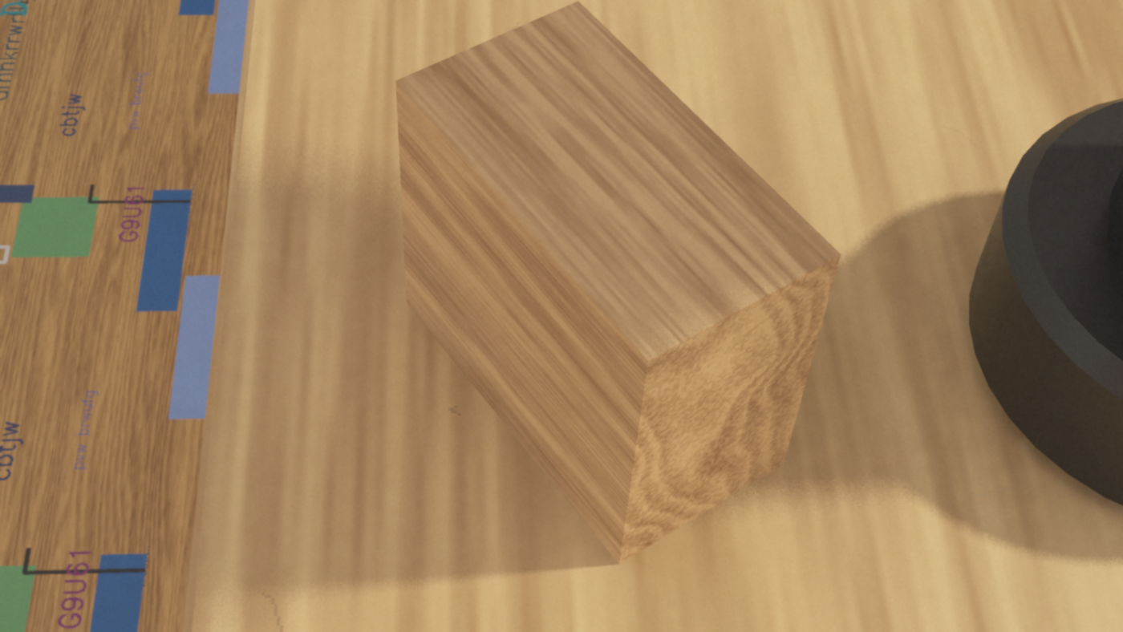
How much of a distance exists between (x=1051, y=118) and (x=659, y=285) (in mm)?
160

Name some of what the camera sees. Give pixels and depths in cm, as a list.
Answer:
- block [606, 273]: 26.3 cm

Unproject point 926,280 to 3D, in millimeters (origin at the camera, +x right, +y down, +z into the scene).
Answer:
(78, -8, 348)

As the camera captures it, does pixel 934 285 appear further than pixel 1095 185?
Yes

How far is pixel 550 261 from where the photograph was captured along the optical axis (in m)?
0.266

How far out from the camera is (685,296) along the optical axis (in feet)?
0.854

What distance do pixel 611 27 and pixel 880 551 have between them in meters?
0.152

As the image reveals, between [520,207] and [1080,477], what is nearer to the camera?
[520,207]

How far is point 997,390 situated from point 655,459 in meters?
0.083

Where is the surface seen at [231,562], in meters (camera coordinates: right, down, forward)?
(-0.060, 0.045, 0.298)

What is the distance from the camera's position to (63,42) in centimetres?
126.2

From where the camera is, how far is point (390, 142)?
0.366 metres

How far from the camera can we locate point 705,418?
0.280 m

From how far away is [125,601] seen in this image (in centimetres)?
96.6

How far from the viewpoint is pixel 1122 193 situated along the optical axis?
0.305 m

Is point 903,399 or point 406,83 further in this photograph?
point 903,399

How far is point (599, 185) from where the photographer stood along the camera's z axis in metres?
0.275
